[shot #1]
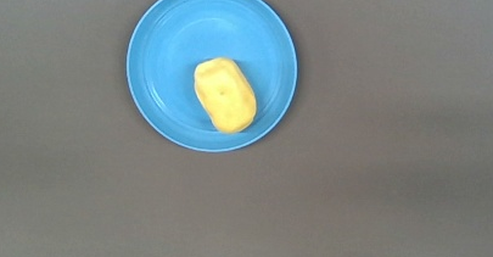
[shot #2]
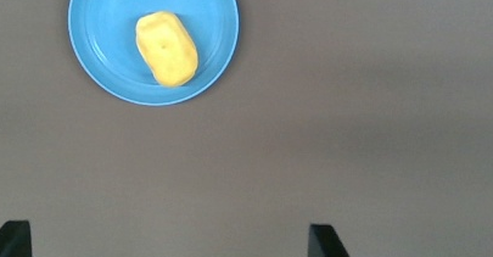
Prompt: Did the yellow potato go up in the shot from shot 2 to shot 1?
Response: No

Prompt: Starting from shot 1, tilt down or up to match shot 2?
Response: Down

